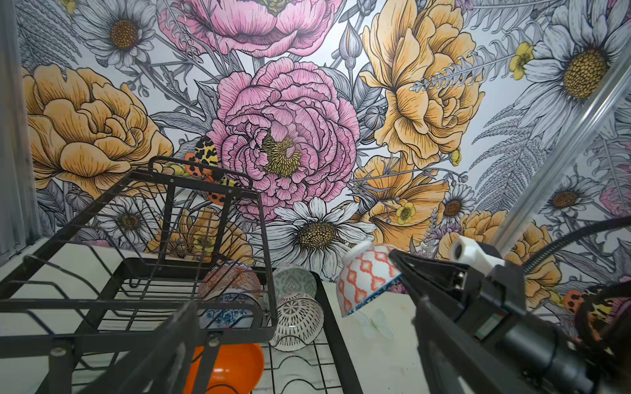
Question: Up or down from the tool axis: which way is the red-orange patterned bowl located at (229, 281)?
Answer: In the end effector's frame, the vertical direction toward the red-orange patterned bowl located at (229, 281) is down.

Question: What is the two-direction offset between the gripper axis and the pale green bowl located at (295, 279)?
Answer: The in-plane displacement from the gripper axis to the pale green bowl located at (295, 279) amounts to 1.1 in to the left and 11.4 in down.

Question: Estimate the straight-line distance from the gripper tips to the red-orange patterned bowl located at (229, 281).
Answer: Measured from the fingertips, the red-orange patterned bowl located at (229, 281) is 13.5 in away.

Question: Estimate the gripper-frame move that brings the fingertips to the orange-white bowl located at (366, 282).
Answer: Measured from the fingertips in the end effector's frame, the orange-white bowl located at (366, 282) lies 2.4 in to the right, 4.1 in down and 4.3 in forward.

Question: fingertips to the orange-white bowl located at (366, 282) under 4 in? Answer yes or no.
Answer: No.

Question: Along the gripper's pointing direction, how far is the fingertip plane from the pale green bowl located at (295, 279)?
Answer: Projected onto the approach axis, the distance from the fingertips to the pale green bowl located at (295, 279) comes to 11.1 in.

